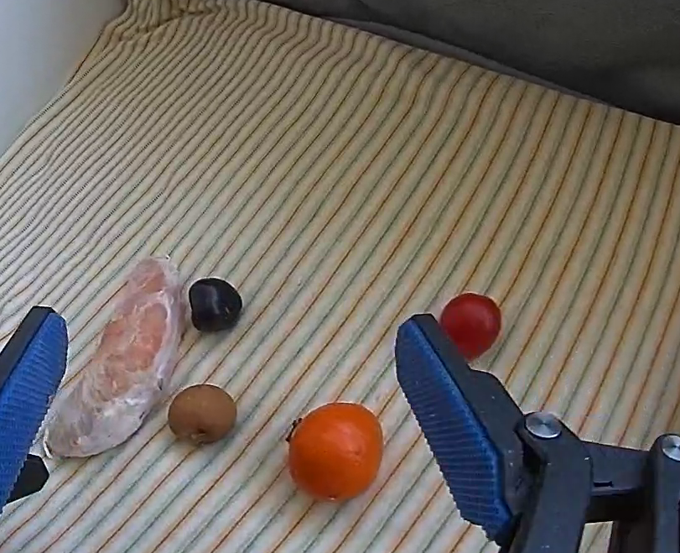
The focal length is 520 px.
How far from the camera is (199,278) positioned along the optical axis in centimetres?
24.8

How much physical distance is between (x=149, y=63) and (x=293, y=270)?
213 mm

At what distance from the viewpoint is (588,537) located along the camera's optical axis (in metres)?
0.163

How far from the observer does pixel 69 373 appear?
0.227 meters

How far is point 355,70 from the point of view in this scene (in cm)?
28.5

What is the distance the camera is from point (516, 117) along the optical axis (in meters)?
0.251

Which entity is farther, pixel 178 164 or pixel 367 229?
pixel 178 164

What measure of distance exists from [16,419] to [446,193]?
20.9cm

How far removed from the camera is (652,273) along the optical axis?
8.02 inches

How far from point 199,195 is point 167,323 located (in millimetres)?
86

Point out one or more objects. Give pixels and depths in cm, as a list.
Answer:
- peeled pomelo segment (121, 383): 19.7 cm
- dark grape (214, 305): 22.4 cm
- brown longan (201, 414): 19.5 cm
- red cherry tomato (471, 324): 19.6 cm

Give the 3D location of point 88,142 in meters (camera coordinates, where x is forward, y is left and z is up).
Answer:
(0.309, 0.169, 0.088)

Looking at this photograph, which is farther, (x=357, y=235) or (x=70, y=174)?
(x=70, y=174)

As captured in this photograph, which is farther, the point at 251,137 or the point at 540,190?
the point at 251,137

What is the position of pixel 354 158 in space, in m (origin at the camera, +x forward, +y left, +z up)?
(0.264, -0.008, 0.061)

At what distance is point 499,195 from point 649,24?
11.4cm

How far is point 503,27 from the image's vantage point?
0.248 metres

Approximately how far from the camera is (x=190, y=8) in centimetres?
33.9
